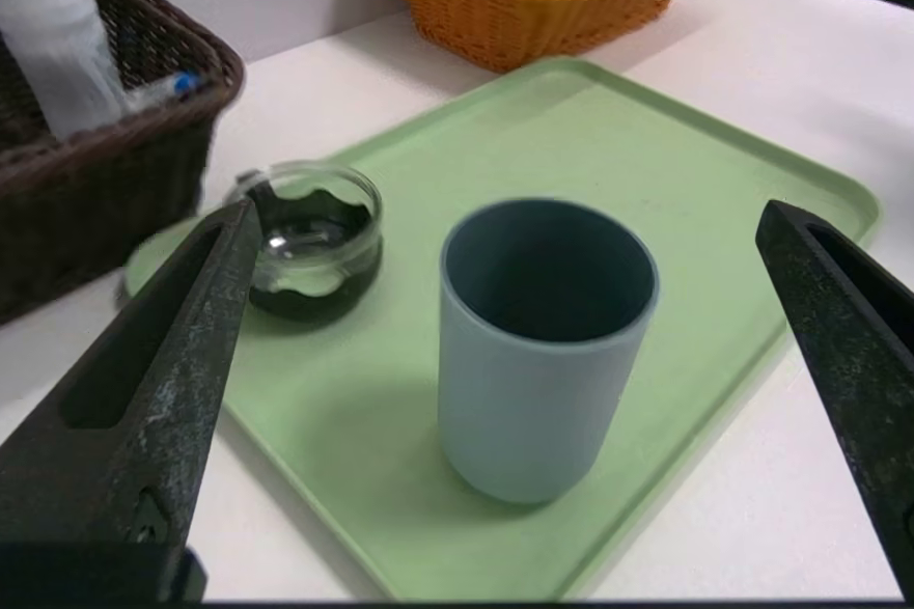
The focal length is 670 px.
the cup seen at (549, 271) distance from the orange basket seen at (511, 20) (cm) = 28
the cup seen at (549, 271) major axis length (cm) = 11
width of the cup seen at (549, 271) in scene (cm) = 6
depth reading for the orange basket seen at (511, 20) (cm) = 48
